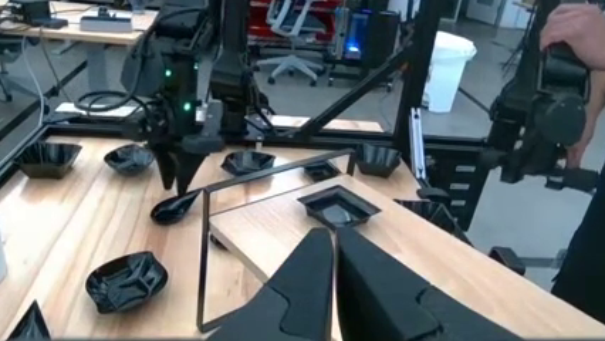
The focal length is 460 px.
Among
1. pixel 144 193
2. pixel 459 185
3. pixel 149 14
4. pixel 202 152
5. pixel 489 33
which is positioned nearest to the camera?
pixel 202 152

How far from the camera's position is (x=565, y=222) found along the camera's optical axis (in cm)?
251.2

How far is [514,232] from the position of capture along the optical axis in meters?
2.36

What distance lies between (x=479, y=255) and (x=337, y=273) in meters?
0.39

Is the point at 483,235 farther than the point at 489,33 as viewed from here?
No

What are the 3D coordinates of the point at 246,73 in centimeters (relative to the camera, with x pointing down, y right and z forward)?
(-18.5, -10.7, 87.5)

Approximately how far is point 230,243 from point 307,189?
0.12 meters

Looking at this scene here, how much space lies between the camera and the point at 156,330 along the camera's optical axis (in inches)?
19.44

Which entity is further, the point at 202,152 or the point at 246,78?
the point at 246,78

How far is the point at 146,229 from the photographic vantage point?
0.65 metres

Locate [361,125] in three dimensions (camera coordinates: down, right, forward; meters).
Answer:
(-0.105, 0.137, 1.079)

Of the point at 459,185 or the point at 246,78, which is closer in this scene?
the point at 246,78

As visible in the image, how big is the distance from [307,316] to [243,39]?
0.82 metres

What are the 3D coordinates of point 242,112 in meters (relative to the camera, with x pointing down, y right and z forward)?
(-0.115, -0.121, 0.921)

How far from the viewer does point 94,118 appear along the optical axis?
0.94 metres

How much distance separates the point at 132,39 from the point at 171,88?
1.45 m

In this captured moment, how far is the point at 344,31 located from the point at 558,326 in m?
3.58

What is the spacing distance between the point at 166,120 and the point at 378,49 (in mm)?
3214

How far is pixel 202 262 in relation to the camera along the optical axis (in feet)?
1.65

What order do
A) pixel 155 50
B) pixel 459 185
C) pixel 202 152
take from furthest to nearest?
1. pixel 459 185
2. pixel 202 152
3. pixel 155 50

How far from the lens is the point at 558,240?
2.34m

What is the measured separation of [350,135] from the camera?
1001 millimetres

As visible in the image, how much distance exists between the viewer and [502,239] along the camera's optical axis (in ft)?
7.53
